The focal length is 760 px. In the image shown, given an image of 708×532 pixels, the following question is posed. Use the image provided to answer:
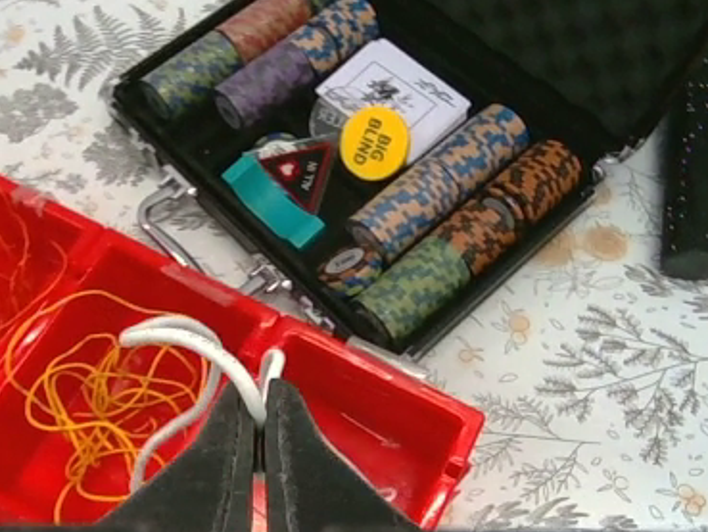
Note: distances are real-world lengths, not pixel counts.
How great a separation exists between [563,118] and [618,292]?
0.12m

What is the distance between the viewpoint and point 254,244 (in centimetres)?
48.2

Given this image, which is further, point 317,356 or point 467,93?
point 467,93

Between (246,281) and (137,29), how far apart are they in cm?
25.4

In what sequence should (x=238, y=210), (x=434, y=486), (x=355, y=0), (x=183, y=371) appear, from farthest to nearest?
(x=355, y=0) → (x=238, y=210) → (x=183, y=371) → (x=434, y=486)

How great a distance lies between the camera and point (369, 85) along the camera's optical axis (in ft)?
1.82

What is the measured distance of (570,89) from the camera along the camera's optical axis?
20.78 inches

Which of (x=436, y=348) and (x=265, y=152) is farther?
(x=265, y=152)

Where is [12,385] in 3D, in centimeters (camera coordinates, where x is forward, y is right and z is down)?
(38.9, -18.5, 6.4)

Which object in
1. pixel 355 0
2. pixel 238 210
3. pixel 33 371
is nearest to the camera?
pixel 33 371

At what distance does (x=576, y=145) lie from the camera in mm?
522

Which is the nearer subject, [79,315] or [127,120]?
[79,315]

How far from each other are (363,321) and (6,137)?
320mm

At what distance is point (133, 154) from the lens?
555 mm

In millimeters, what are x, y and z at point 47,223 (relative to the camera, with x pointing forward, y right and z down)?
(439, -185, -26)

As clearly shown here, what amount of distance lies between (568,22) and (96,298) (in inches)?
13.53

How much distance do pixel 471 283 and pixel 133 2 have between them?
0.38m

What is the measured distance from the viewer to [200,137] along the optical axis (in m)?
0.54

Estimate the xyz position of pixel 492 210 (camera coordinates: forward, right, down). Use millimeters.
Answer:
(490, 86, -35)

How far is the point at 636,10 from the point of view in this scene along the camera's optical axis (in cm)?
47.0

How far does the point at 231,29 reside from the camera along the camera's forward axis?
1.826 ft

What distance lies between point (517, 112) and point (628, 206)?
102 millimetres

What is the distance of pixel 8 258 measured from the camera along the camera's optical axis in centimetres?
49.8
